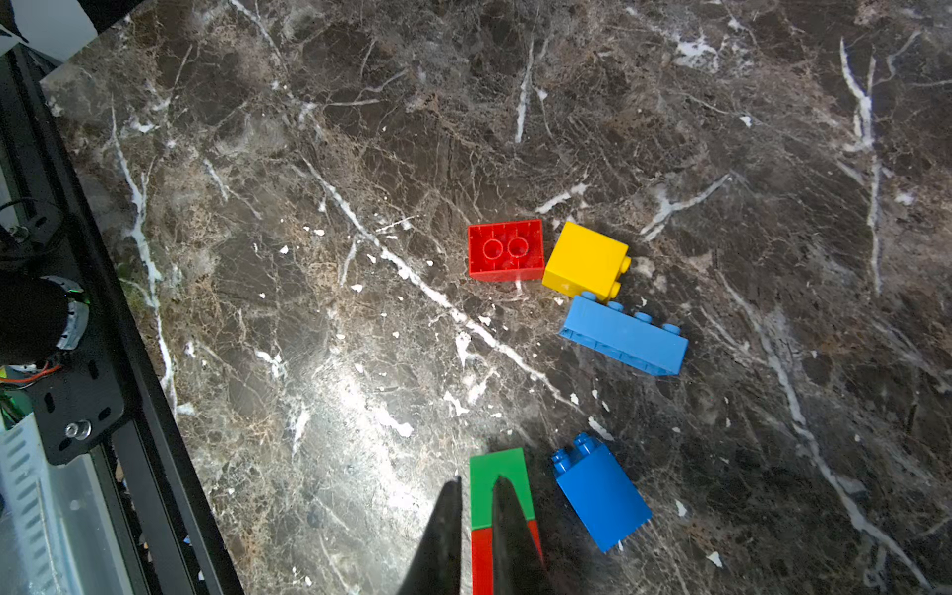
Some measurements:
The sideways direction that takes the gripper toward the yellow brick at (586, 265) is right.
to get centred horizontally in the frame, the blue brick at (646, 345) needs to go left.
